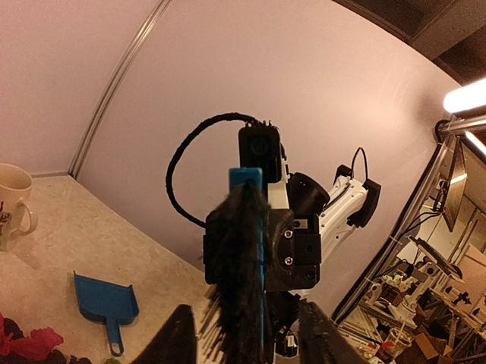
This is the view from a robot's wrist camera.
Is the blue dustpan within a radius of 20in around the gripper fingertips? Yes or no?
yes

